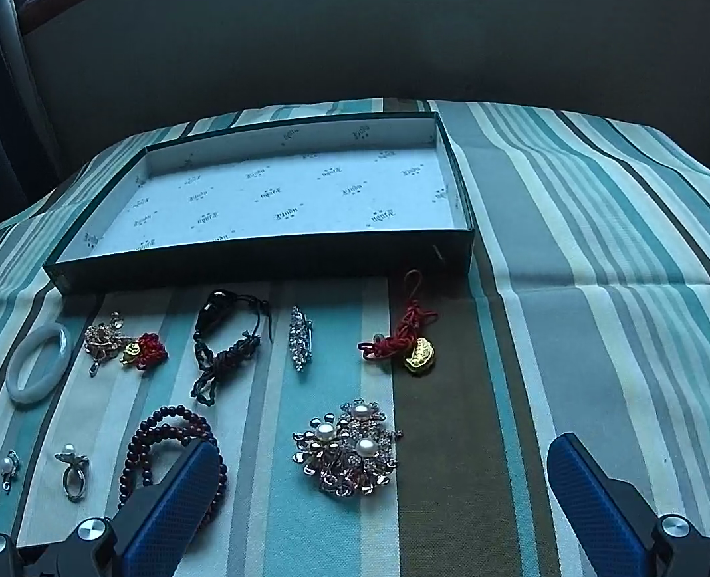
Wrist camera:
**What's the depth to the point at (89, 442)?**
18.6 centimetres.

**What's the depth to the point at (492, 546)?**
13.5 centimetres.

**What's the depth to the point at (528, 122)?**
49.4 centimetres.

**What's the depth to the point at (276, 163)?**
39.2 centimetres.

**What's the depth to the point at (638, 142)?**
46.3 centimetres.

